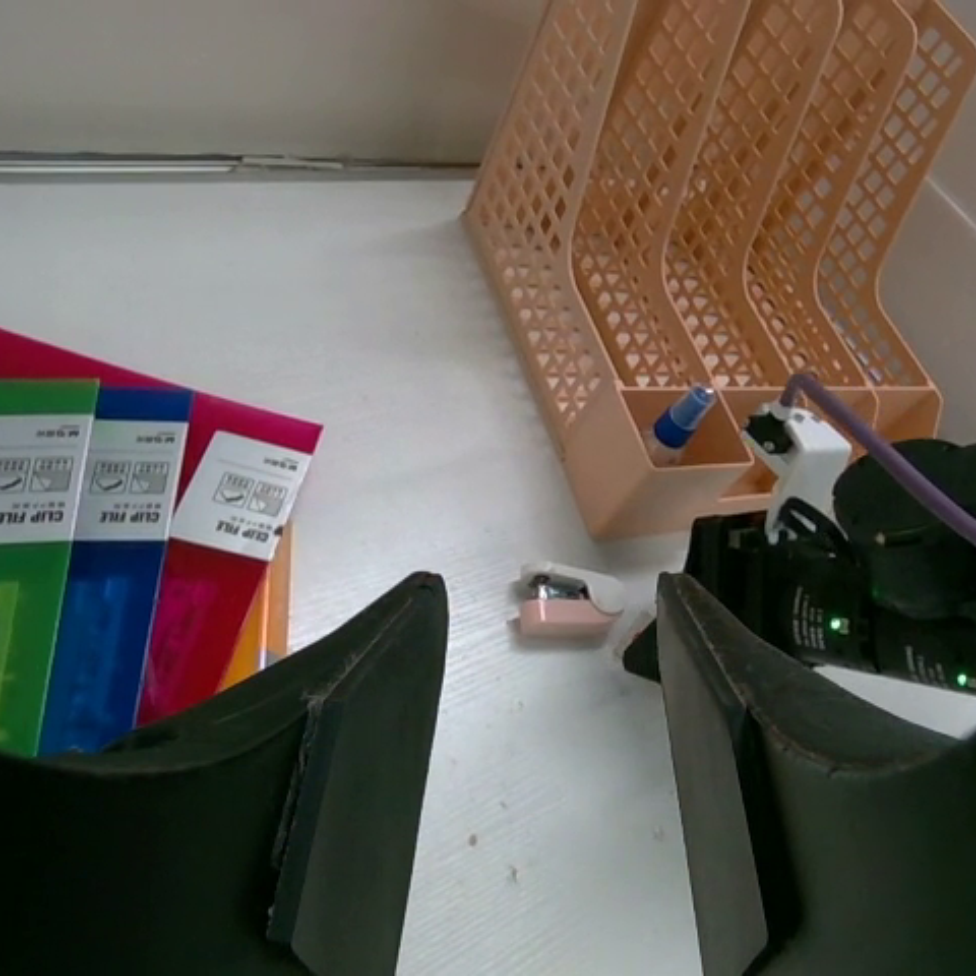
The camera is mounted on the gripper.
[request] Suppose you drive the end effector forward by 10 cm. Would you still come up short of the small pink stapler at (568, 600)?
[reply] Yes.
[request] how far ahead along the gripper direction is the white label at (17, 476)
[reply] 15 cm.
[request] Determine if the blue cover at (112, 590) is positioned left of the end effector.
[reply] Yes.
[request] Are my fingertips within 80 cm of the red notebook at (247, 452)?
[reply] Yes.
